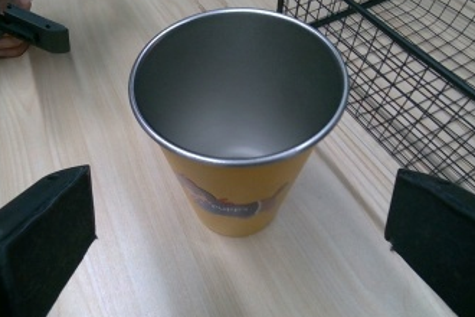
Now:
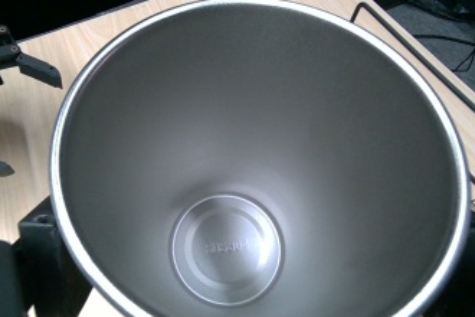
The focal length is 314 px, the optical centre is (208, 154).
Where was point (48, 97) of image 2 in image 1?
[92, 13]
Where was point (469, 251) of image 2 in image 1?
on the gripper
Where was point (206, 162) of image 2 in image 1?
out of view
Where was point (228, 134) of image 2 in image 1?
out of view
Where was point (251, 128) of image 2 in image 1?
out of view
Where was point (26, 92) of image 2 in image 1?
[68, 14]
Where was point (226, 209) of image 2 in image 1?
out of view
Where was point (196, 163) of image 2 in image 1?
out of view
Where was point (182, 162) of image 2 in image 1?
out of view
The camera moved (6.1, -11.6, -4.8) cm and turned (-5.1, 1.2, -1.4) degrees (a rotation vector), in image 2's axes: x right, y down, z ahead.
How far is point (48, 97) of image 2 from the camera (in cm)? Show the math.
Match in image 1: (92, 13)
Lens distortion: small
Corrected for the turn = (92, 13) rotated by (5.1, -1.2, 1.4) degrees = (83, -27)
Parallax in y = -27 - 97 = -124 px
Pixels from centre = -27 - 154 = -181 px
Depth = (focal length · move down - pixels from centre · move ahead) / parallax = (314 · (-11.6) - (-181) · (-4.8)) / (-124) = (-3642.4 - 868.8) / (-124) = -4511.2 / (-124) = 36.4 cm
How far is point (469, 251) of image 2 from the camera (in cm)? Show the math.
Match in image 1: it moves with the camera, so can't triangulate
Depth ≈ 6.5 cm
